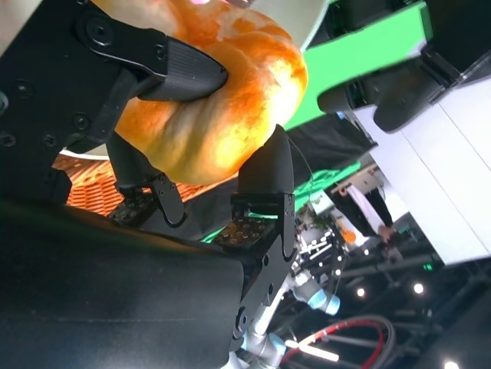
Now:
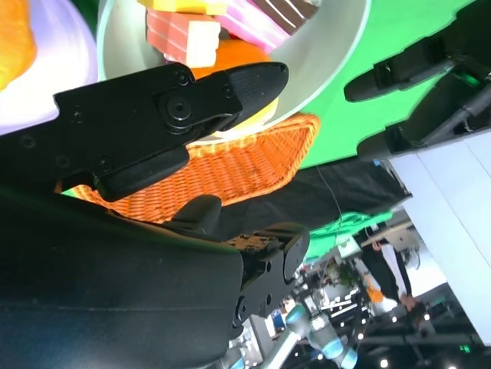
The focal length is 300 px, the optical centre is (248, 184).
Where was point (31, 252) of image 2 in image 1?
on the gripper
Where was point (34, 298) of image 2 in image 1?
on the gripper
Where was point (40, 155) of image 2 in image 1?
on the gripper
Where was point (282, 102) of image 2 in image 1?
hidden
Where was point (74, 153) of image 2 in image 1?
on the gripper
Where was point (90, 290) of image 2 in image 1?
on the gripper
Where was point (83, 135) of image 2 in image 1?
on the gripper
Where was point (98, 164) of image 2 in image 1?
on the gripper
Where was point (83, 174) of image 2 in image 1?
on the gripper
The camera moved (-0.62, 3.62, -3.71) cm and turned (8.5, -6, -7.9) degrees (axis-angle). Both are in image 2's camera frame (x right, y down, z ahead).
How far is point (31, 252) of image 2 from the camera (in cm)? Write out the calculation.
Same point in image 1: it moves with the camera, so can't triangulate
Depth by eye ≈ 4.7 cm
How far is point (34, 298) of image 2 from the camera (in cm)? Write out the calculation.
Same point in image 1: it moves with the camera, so can't triangulate
Depth by eye ≈ 4.5 cm
